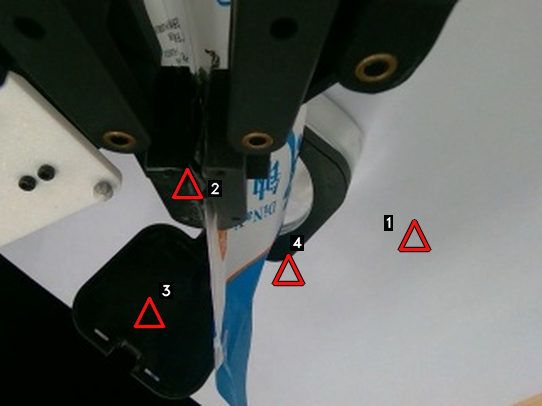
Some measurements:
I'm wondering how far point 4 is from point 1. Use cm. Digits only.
10.5
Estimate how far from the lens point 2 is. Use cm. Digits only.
8.5
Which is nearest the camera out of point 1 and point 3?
point 3
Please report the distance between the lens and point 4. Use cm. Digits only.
31.4
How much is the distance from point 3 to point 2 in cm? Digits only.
11.5
